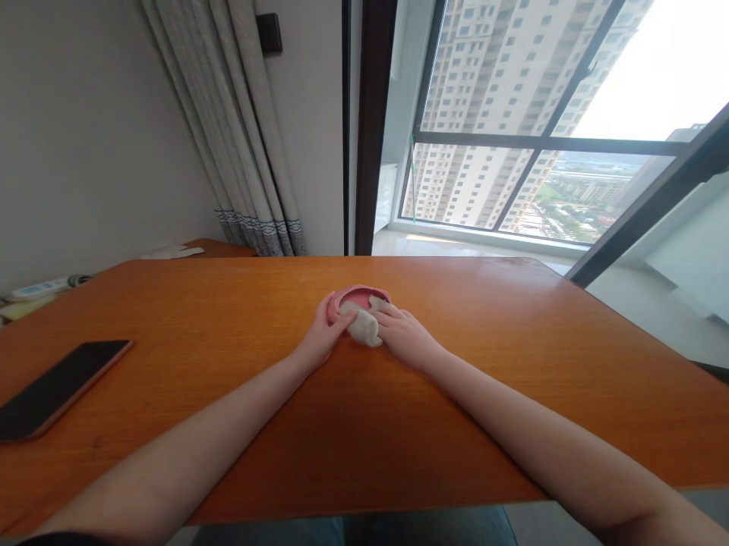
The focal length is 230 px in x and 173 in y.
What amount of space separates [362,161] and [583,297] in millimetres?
918

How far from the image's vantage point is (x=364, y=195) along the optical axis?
1.03 m

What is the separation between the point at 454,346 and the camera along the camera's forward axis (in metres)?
0.42

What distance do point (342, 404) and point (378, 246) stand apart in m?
2.74

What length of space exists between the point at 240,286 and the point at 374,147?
793 millimetres

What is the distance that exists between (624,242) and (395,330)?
3.424ft

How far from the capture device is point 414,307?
50.8cm

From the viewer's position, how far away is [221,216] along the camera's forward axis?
1.12m

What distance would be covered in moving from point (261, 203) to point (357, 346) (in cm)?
80.6

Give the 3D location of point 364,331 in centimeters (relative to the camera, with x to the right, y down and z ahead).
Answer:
(0.0, 10.3, 31.7)

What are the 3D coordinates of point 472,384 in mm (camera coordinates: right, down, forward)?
(126, 172, 276)

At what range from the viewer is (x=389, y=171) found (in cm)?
219.6

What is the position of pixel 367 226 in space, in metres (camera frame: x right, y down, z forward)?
(0.014, -0.301, 1.131)

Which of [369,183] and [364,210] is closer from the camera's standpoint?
[369,183]

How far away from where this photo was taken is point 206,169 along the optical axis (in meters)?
0.92

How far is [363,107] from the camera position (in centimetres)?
78.0

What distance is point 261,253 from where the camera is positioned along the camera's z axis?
1.13 metres

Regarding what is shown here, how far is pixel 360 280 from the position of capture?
59.2 cm

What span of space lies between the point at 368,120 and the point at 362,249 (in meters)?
0.68
